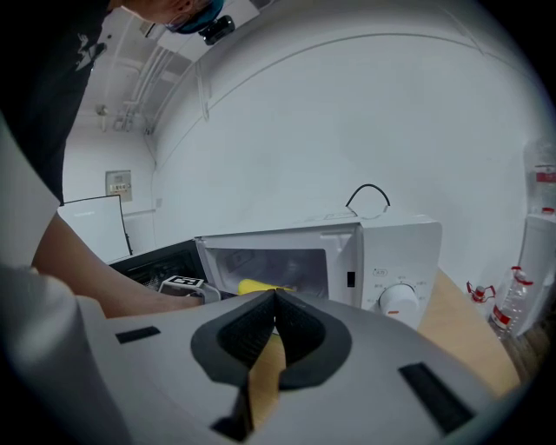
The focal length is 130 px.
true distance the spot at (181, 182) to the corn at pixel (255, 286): 1.52 meters
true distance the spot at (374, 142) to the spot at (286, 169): 0.47 meters
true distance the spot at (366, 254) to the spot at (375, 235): 0.02 meters
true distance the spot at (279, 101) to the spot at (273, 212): 0.69 meters
